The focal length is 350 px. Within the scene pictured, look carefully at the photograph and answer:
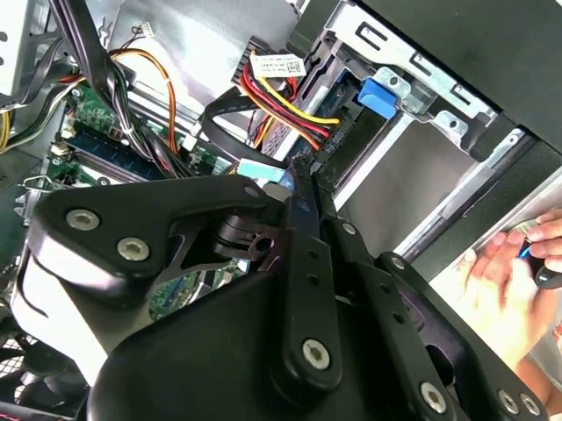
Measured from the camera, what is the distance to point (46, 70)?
8.11 inches

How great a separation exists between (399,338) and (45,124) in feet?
1.078

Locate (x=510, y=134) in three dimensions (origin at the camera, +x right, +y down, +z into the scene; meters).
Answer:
(0.100, -0.032, 0.149)

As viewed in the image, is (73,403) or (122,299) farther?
(73,403)

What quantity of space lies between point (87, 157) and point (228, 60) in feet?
0.471

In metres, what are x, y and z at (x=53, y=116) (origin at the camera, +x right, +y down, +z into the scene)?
(-0.197, -0.081, 0.300)

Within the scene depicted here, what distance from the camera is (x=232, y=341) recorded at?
0.066 m

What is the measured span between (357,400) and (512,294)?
369mm

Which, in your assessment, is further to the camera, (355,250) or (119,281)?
(355,250)

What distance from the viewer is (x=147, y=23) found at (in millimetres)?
268

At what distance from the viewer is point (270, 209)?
0.116m

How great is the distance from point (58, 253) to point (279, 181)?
9.7 centimetres

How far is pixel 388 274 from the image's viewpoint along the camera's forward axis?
10.0 centimetres

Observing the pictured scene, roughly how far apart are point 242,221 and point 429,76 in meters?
0.093

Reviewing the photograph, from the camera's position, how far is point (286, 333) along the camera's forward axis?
0.211 ft

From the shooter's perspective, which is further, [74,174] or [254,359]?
[74,174]

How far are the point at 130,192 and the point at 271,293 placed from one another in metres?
0.042

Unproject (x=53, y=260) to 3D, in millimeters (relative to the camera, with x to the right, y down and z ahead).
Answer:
(-43, 10, 66)

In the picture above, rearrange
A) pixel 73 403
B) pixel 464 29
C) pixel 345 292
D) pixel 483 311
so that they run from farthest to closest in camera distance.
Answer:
pixel 483 311
pixel 73 403
pixel 464 29
pixel 345 292

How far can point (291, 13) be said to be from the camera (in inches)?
10.55

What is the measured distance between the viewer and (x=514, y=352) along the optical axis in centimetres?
40.6

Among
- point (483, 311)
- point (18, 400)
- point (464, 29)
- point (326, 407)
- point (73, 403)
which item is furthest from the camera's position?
point (483, 311)

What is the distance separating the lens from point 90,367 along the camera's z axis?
0.066 meters
